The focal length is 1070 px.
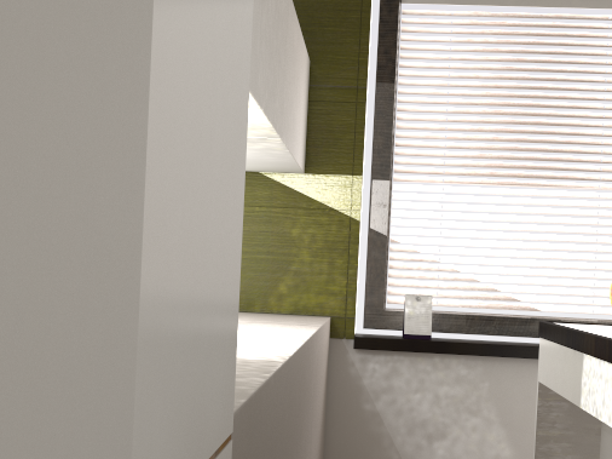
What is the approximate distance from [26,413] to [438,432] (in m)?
3.77

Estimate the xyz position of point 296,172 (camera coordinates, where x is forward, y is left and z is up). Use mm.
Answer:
(4127, 36, 216)

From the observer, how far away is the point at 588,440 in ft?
11.2

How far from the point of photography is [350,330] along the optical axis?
413 centimetres

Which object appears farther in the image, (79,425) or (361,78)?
(361,78)

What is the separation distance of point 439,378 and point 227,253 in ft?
10.3

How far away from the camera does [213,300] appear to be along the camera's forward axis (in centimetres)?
100

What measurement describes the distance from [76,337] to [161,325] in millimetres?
230

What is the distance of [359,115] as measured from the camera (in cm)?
417

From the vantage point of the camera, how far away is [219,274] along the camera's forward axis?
3.39 feet

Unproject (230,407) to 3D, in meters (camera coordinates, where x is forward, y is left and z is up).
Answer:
(1.16, 0.08, -0.19)

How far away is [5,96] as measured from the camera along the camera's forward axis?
412 millimetres

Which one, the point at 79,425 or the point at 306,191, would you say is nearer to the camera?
the point at 79,425

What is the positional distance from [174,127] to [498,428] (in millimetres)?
3516

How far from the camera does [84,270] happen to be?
21.0 inches

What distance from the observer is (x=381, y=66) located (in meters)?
4.33

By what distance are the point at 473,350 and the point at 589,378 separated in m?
1.39

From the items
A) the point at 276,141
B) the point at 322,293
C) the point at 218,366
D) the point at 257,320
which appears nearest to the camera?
the point at 218,366

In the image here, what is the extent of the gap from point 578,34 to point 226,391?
11.6ft

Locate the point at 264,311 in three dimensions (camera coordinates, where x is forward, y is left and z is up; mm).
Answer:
(4157, 163, -320)

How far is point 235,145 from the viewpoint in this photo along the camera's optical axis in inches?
43.6

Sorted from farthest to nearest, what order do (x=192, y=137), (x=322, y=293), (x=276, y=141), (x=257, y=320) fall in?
1. (x=322, y=293)
2. (x=257, y=320)
3. (x=276, y=141)
4. (x=192, y=137)
